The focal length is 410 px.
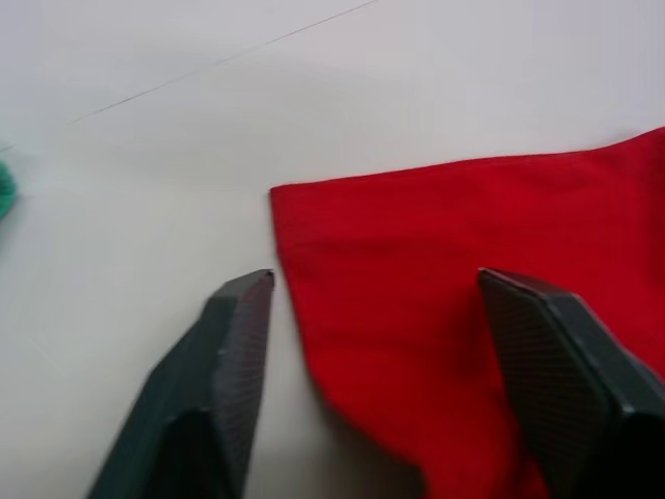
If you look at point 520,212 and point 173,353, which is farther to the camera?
point 520,212

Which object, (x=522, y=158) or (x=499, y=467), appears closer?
(x=499, y=467)

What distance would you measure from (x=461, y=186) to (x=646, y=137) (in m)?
0.067

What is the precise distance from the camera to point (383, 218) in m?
0.112

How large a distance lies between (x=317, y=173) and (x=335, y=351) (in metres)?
0.052

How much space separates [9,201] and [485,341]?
0.124 metres

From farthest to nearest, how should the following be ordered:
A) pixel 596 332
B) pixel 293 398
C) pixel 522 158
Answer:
pixel 522 158 > pixel 293 398 > pixel 596 332

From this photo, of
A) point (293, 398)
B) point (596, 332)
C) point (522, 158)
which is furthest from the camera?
point (522, 158)

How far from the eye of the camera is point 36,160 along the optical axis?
0.116m

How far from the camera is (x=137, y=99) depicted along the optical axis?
0.432ft

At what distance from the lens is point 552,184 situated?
12.3 centimetres

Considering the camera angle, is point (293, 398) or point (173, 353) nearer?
point (173, 353)

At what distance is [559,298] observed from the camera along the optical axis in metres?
0.069

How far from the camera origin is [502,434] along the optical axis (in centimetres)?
7.4

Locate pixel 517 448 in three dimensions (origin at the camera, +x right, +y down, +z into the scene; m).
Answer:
(0.034, 0.037, 0.074)

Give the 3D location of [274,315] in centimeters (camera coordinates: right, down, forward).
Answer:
(-1.4, 1.6, 10.0)

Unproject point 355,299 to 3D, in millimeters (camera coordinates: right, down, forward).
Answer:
(6, 12, 99)

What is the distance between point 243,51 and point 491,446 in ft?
0.463

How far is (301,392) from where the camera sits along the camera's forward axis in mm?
91

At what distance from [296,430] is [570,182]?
10.6 cm

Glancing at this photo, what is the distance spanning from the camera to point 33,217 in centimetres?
10.7

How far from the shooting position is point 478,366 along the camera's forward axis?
3.29 inches
